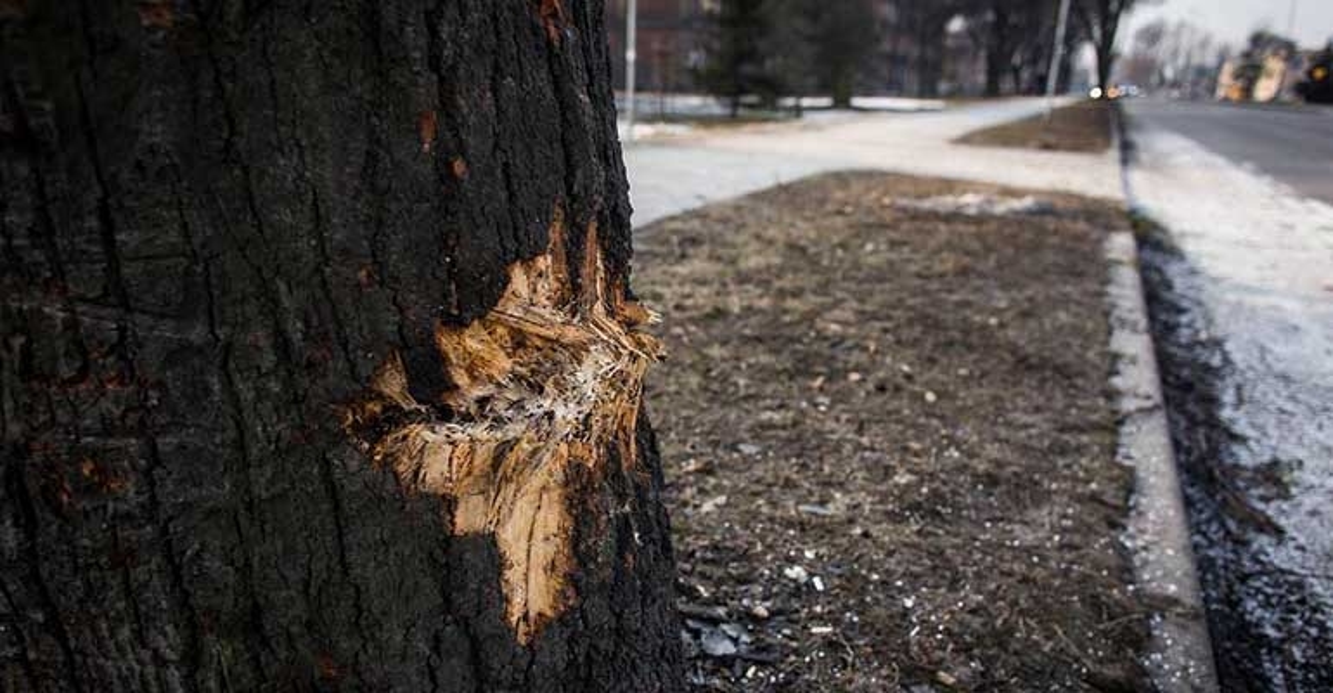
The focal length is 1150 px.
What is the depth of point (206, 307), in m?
0.892
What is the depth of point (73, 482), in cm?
89.9
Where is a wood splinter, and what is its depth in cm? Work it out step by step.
Location: (521, 420)
Endpoints: (508, 621), (591, 226)
Size in the image = sqrt((591 - 508)^2 + (621 - 226)^2) = 404 px
Actual size: about 33.0 cm
Depth = focal length * actual size / size in the image = 1150 * 33.0 / 404 = 93.9 cm
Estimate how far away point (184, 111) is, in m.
0.872
